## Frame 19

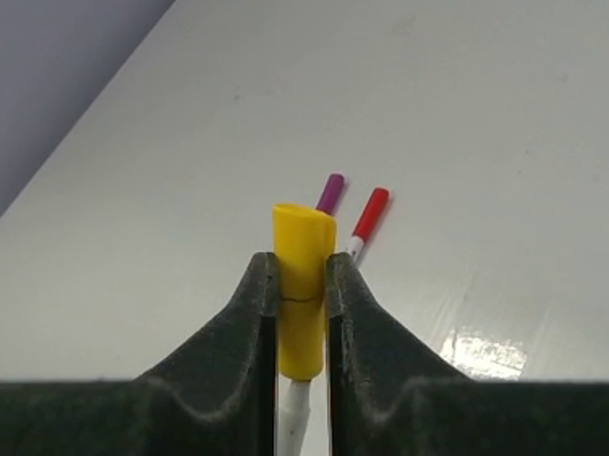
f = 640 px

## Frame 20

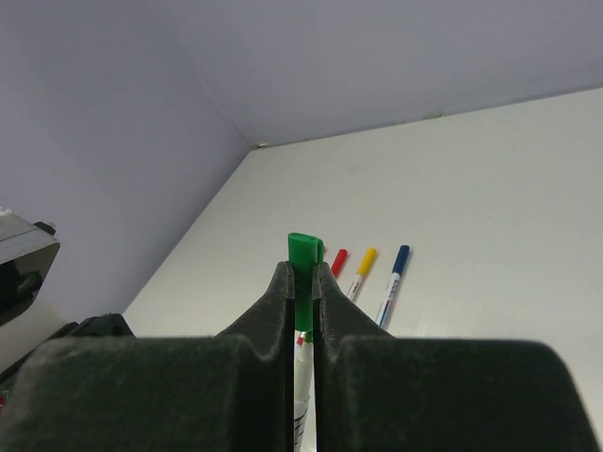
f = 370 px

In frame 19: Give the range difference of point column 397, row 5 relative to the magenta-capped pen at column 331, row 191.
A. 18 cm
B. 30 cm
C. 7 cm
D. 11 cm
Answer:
D. 11 cm
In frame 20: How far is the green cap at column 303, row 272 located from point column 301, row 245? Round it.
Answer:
1 cm
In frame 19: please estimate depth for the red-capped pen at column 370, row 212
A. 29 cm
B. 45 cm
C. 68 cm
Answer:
B. 45 cm
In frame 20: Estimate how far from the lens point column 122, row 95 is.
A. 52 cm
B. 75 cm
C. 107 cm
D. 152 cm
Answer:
B. 75 cm
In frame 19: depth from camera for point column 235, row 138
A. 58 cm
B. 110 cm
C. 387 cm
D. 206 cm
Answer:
A. 58 cm
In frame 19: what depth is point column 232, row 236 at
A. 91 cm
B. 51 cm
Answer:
B. 51 cm
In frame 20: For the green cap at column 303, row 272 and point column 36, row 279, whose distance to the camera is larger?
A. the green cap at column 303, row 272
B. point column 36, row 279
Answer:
B. point column 36, row 279
